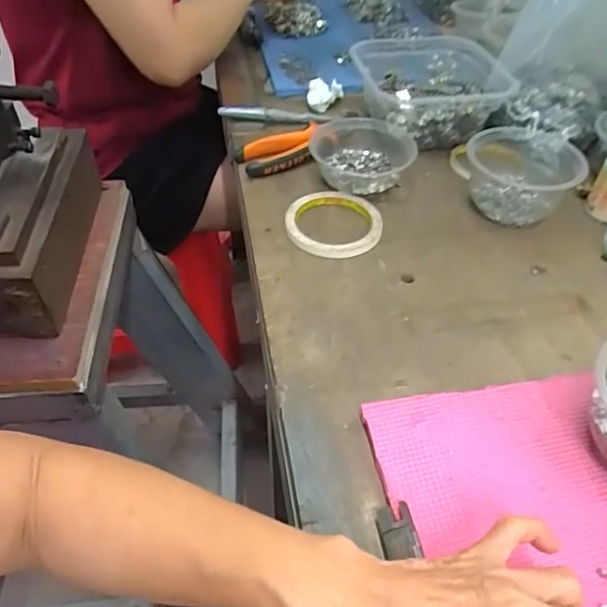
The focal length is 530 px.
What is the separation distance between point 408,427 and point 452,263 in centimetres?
20.2

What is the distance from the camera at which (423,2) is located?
949 mm

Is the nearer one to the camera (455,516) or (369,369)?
(455,516)

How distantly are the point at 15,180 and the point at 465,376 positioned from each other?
1.435 ft

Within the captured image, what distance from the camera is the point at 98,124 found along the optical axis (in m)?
0.82

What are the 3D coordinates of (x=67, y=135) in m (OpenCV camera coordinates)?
(-0.249, -0.178, 0.559)

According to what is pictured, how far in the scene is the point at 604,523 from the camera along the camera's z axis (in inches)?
13.18

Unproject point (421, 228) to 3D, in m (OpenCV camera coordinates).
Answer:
(0.122, -0.077, 0.547)

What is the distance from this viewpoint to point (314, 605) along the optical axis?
0.798 ft

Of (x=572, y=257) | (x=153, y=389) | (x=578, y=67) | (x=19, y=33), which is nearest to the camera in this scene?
(x=572, y=257)

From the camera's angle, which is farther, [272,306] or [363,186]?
[363,186]

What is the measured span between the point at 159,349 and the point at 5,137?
0.46 m

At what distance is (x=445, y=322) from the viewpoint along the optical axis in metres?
0.46

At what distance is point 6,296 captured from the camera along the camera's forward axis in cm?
44.2

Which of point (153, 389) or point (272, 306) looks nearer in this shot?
point (272, 306)

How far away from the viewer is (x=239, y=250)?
1.55 meters

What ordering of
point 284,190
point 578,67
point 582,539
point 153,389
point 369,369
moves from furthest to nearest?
1. point 153,389
2. point 578,67
3. point 284,190
4. point 369,369
5. point 582,539

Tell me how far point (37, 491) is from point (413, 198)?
44.9 centimetres

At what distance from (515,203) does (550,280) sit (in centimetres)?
10.6

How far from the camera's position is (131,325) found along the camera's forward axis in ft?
2.56

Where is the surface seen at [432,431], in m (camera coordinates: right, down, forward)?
(0.091, 0.090, 0.372)

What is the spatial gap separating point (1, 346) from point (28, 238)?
0.349ft

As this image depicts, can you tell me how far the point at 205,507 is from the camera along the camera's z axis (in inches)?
11.40
